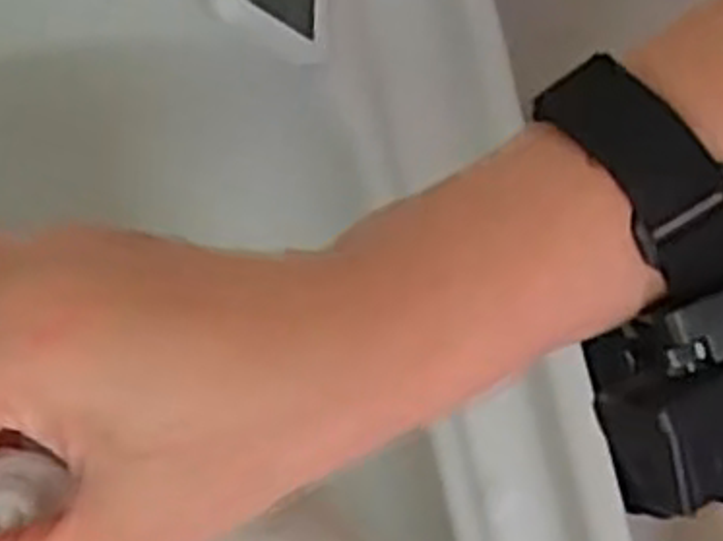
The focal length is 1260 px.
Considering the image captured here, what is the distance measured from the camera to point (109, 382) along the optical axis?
10.28 inches

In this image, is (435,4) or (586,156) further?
(435,4)

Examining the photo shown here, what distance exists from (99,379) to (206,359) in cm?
2.2

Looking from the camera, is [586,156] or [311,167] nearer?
[586,156]

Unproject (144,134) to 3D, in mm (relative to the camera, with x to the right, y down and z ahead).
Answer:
(-96, -61, 563)

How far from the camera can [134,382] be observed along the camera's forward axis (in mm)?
262

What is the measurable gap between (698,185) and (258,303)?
103mm

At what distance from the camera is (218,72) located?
553 mm

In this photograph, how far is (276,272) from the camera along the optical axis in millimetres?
292

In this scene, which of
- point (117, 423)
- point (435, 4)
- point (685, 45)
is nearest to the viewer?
point (117, 423)

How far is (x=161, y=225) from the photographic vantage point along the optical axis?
0.579 metres

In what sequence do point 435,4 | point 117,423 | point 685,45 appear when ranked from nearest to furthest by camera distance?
1. point 117,423
2. point 685,45
3. point 435,4

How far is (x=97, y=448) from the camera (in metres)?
0.269

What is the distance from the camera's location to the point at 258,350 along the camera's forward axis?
27.1 cm

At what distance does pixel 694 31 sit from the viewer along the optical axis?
11.66 inches

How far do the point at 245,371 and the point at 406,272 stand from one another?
0.043m

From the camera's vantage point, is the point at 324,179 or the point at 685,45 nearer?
the point at 685,45

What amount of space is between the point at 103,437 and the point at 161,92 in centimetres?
31.2

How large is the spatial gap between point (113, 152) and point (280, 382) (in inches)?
12.54

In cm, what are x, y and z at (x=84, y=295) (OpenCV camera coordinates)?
(-5.8, 0.5, 26.5)

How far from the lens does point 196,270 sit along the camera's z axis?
28.5cm

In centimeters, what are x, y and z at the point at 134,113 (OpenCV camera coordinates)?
(-10.0, -7.0, 55.9)
